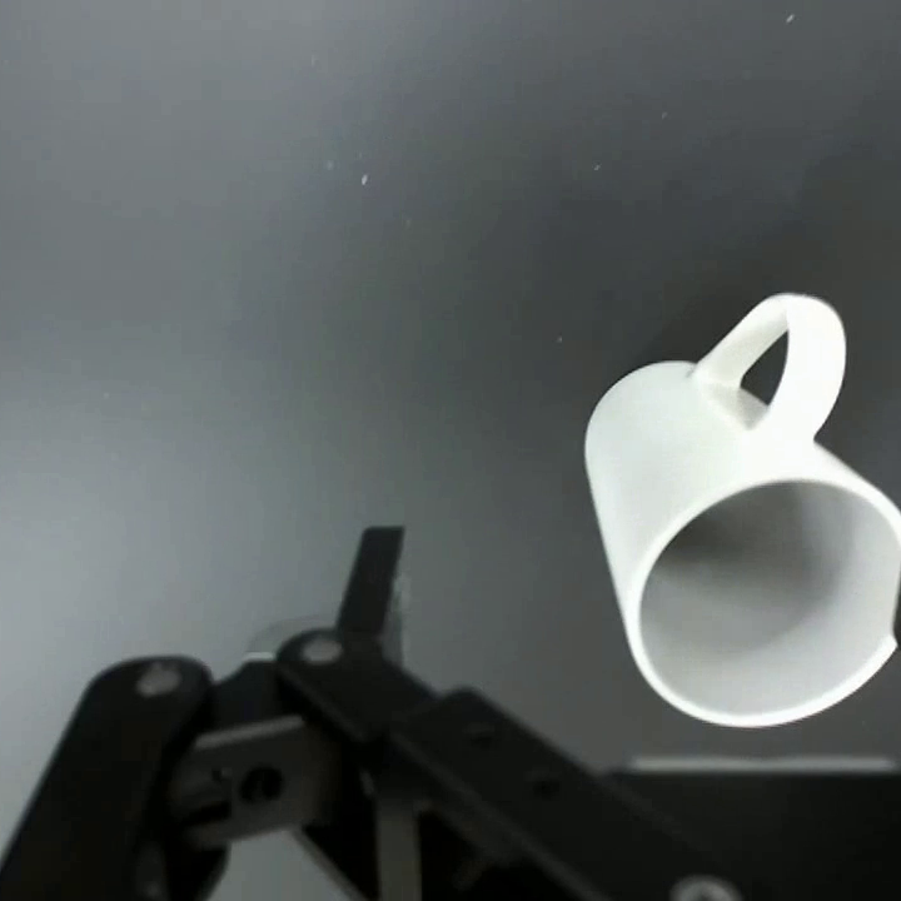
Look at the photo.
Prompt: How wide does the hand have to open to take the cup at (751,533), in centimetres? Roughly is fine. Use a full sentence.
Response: The width across the cup at (751,533) works out to 8 centimetres.

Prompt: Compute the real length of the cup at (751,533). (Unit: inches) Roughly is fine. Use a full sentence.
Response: A ruler laid along the cup at (751,533) would read about 5 inches.

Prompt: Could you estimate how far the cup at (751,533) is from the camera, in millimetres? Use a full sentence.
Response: Relative to the camera, the cup at (751,533) sits at a depth of 346 millimetres.

